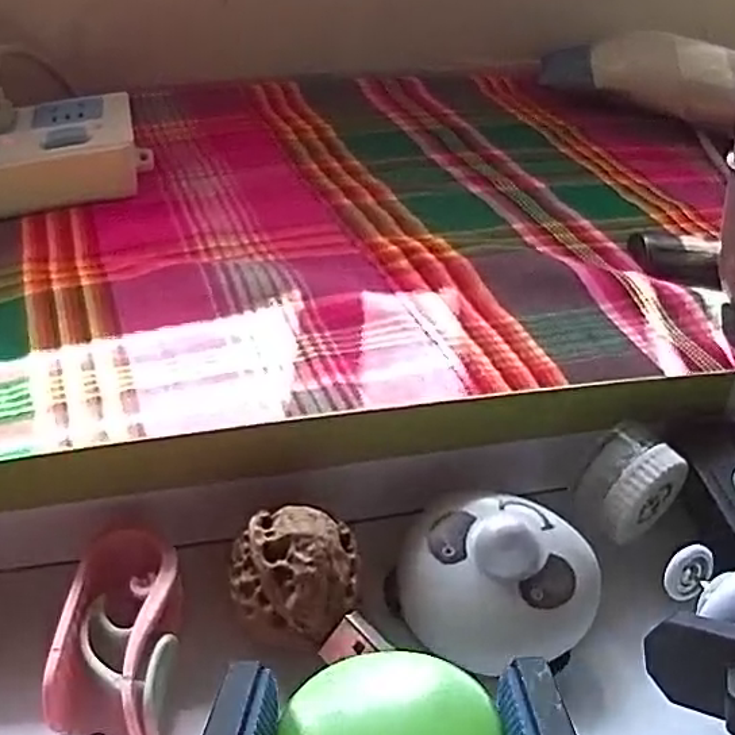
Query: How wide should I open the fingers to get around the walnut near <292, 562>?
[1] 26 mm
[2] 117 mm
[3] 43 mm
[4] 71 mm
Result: 1
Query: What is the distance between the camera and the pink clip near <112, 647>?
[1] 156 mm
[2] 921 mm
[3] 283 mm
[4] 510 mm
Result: 1
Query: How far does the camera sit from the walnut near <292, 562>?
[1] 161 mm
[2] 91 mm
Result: 1
